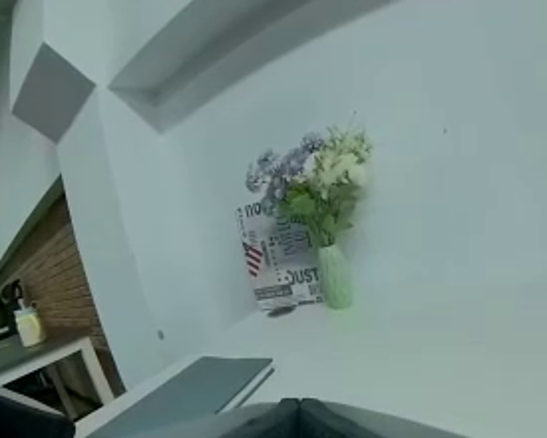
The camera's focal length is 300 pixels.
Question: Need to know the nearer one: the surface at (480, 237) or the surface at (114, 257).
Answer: surface at (480, 237)

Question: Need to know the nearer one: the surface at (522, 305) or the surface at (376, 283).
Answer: surface at (522, 305)

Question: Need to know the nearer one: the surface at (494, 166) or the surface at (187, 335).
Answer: surface at (494, 166)

